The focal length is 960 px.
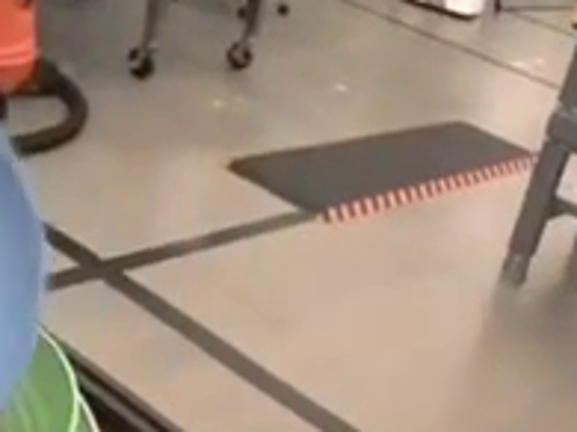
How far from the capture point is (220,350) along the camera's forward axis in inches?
86.61

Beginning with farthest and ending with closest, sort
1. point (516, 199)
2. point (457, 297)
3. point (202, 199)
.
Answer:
point (516, 199)
point (202, 199)
point (457, 297)

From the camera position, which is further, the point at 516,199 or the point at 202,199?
the point at 516,199

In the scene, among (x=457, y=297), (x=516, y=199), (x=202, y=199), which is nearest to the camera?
(x=457, y=297)

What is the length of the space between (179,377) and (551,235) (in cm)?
162.6

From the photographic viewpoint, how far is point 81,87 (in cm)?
353.5

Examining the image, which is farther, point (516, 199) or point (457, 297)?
point (516, 199)

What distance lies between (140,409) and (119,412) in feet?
0.039

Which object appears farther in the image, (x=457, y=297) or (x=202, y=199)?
(x=202, y=199)

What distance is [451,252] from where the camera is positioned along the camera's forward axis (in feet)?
9.672

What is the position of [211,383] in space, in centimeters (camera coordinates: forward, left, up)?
(208.0, 16.2, -36.4)

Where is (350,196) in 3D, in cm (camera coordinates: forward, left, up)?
(314.4, -20.8, 5.6)

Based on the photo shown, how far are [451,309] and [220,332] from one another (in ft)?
2.281

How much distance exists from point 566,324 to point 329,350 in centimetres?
78.9

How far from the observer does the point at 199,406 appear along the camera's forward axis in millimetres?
1995

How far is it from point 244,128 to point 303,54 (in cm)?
115.5

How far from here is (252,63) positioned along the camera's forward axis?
423.4cm

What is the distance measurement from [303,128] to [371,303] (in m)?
1.225

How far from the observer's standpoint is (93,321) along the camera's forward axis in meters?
2.216

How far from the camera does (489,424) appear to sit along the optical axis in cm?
214.8

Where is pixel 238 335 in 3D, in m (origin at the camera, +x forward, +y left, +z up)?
(2.278, 0.114, -0.286)

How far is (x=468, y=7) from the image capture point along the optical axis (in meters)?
5.745

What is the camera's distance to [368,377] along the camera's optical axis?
7.312 feet
